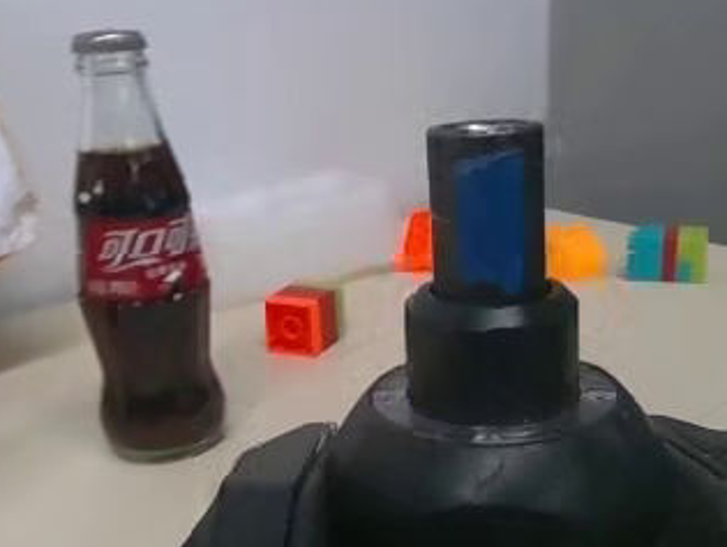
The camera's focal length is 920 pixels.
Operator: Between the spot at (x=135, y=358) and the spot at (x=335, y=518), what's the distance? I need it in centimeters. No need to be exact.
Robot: Straight line: 34 centimeters.
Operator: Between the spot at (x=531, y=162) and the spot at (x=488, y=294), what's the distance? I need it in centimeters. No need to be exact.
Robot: Straight line: 1 centimeter.
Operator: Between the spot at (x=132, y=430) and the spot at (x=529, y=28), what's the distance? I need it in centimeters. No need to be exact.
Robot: Straight line: 63 centimeters.
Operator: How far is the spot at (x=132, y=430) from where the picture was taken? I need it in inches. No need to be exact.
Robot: It's about 16 inches away.
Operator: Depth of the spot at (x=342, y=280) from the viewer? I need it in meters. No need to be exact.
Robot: That's 0.65 meters.
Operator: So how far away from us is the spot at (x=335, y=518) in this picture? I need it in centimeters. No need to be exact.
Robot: It's about 8 centimeters away.
